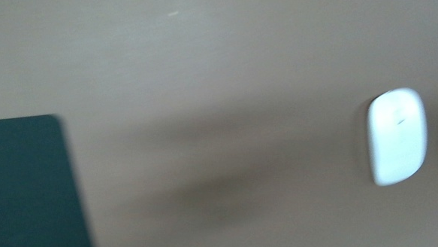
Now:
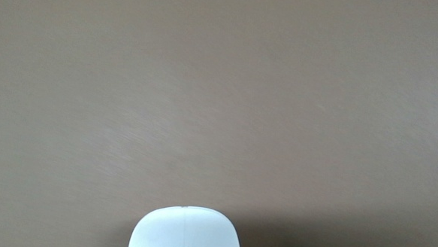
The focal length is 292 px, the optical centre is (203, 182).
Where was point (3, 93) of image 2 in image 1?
[286, 16]
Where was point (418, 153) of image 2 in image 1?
out of view
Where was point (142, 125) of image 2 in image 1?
[363, 28]
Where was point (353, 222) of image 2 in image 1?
out of view
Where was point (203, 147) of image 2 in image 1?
[394, 37]
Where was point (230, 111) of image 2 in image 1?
[412, 13]
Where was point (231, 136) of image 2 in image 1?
[410, 29]
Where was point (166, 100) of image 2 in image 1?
[377, 11]
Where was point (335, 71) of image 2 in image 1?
out of view
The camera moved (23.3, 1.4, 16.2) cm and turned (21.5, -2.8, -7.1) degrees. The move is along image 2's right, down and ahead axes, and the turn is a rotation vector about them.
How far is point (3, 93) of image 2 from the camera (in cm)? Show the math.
Match in image 1: (286, 16)
Lens distortion: small
Corrected for the turn = (286, 16) rotated by (-21.5, 2.8, 7.1) degrees = (303, 149)
Parallax in x = 303 - 3 = 300 px
Pixels from centre = 303 - 203 = 100 px
Depth = (focal length * move right - pixels from centre * move ahead) / parallax = (292 * 23.3 - 100 * 16.2) / 300 = (6803.6 - 1620) / 300 = 5183.6 / 300 = 17.3 cm
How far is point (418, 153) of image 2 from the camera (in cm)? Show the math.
Match in image 1: out of view, so can't triangulate
Depth: about 16.9 cm
